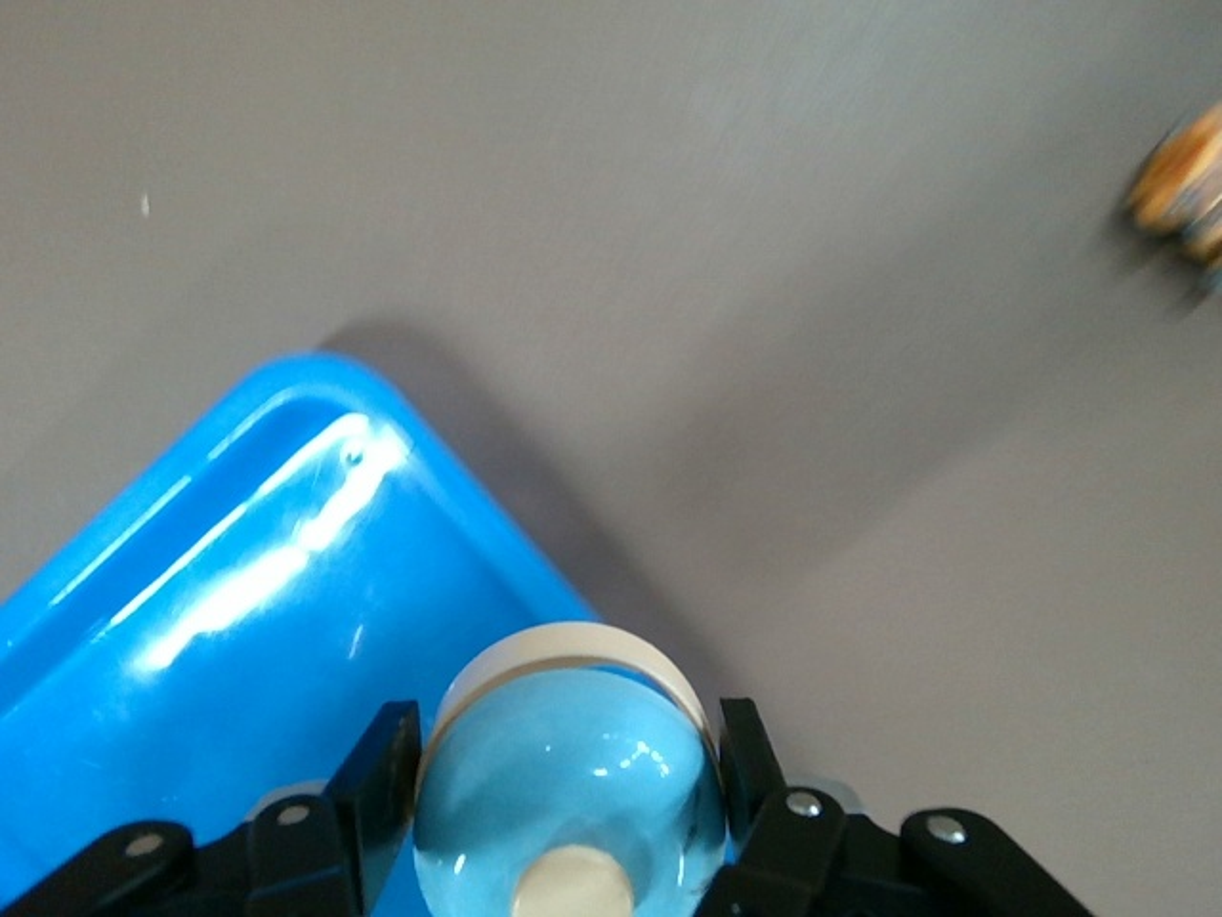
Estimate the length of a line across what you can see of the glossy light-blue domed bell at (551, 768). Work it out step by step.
Real span ≈ 5.5 cm
Edge pixels: (419, 768), (716, 768)
Span in pixels = 716 - 419 = 297 px
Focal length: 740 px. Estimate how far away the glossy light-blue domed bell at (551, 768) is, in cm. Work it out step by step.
Distance from the camera = focal length * real span / span in pixels = 740 * 5.5 / 297 = 13.7 cm
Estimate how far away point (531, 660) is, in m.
0.14
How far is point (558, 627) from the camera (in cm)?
15.4
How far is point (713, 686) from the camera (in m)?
0.28
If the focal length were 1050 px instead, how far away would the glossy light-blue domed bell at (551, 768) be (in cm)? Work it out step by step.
Distance from the camera = focal length * real span / span in pixels = 1050 * 5.5 / 297 = 19.4 cm
